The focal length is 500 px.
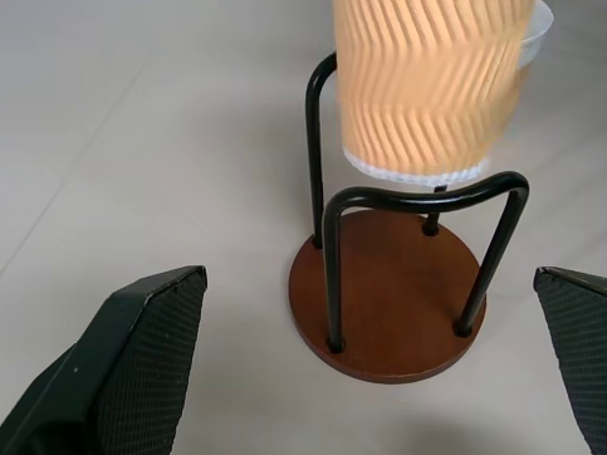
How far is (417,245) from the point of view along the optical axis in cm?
28.0

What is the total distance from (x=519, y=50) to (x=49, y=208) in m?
0.293

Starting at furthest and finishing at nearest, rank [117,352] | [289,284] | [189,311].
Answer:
1. [289,284]
2. [189,311]
3. [117,352]

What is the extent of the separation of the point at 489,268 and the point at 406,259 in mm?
74

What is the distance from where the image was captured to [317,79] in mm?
208

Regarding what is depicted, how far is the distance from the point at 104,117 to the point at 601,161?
0.354 metres

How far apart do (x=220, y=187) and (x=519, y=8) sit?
22.4cm

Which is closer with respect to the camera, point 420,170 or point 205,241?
point 420,170

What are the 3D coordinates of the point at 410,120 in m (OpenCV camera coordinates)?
(0.035, -0.035, 0.162)

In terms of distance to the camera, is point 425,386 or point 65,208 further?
point 65,208

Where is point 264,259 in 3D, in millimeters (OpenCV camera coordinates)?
(-22, 19, 289)

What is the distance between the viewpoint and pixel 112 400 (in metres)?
0.063

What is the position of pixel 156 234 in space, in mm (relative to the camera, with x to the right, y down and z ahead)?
(-90, 4, 307)

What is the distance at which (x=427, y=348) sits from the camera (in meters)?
0.242

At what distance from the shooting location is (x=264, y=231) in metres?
0.302

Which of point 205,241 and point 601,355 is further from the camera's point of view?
point 205,241

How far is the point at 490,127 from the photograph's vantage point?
0.166 m

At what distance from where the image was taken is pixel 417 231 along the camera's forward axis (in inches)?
11.26

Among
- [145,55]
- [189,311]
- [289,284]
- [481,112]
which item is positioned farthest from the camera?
[145,55]

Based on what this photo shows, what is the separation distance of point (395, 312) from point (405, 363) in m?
0.028

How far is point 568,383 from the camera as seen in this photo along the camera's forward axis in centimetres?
9.0

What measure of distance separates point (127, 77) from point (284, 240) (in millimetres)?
214

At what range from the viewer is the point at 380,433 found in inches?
8.89
